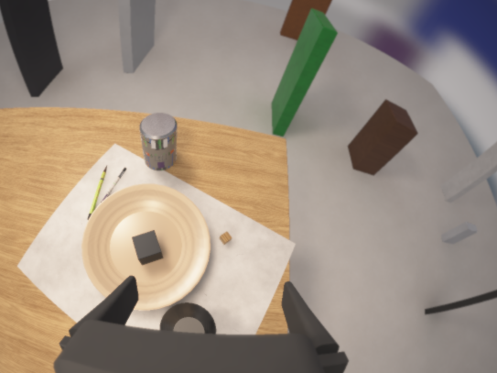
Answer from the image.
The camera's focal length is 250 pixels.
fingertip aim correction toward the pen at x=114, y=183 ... Left: 23.4cm; up: 1.8cm
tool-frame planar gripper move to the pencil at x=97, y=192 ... Left: 26.6cm; up: 0.3cm
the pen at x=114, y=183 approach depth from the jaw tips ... 36.6cm
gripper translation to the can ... Left: 12.1cm; up: 9.8cm; forward: 33.5cm
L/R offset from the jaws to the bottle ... Left: 3.0cm
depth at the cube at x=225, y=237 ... 46.3cm
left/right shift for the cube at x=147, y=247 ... Left: 12.9cm
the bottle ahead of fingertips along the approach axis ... 7.4cm
